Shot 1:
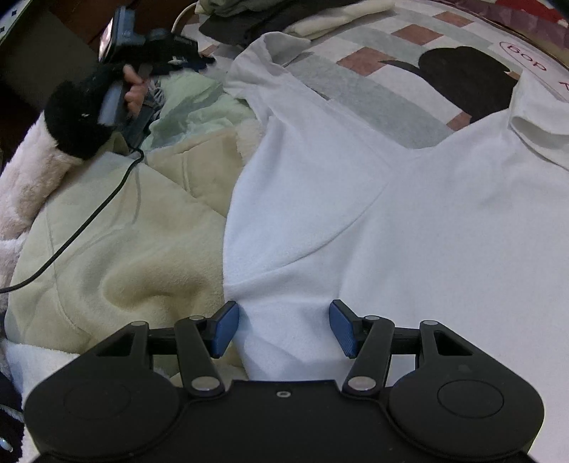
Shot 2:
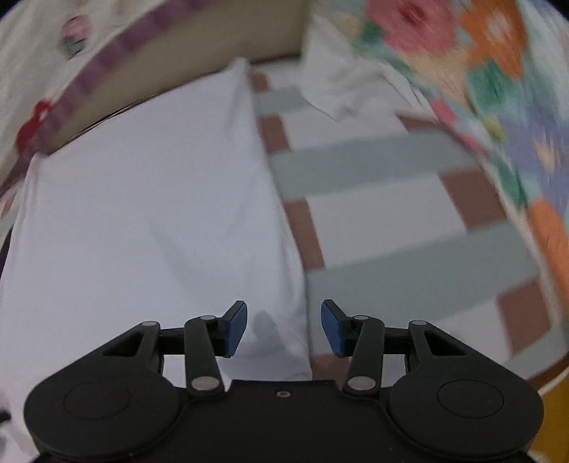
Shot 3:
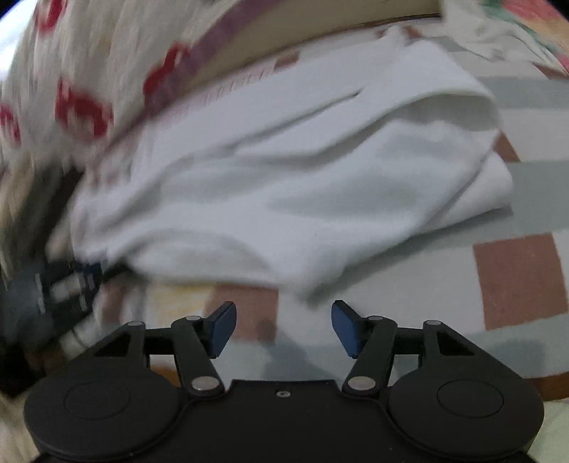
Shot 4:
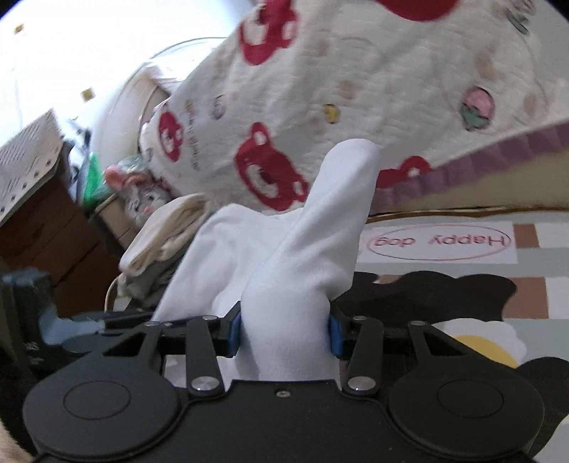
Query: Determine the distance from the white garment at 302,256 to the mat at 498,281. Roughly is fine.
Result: 33 cm
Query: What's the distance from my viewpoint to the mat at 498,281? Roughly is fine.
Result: 28 cm
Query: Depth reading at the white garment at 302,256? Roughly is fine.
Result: 13 cm
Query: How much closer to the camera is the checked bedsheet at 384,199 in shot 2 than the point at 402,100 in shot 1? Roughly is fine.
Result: 4 cm
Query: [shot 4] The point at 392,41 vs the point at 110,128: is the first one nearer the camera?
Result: yes
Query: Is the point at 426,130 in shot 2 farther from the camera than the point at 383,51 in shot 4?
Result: no
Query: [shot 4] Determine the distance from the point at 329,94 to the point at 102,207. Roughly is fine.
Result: 100 cm
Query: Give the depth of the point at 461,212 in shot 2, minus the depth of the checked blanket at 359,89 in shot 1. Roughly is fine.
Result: -9 cm
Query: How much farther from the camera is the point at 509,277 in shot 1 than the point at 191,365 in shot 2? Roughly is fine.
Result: 10 cm
